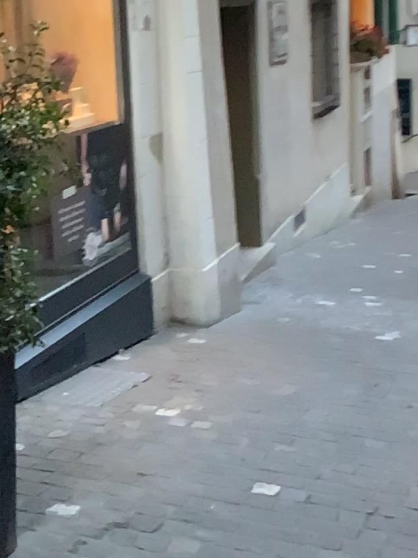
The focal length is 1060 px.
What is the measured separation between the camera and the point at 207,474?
3.75 m

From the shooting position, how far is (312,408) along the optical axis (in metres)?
4.53

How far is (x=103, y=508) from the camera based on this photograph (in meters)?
3.42

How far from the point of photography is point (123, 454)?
12.8ft
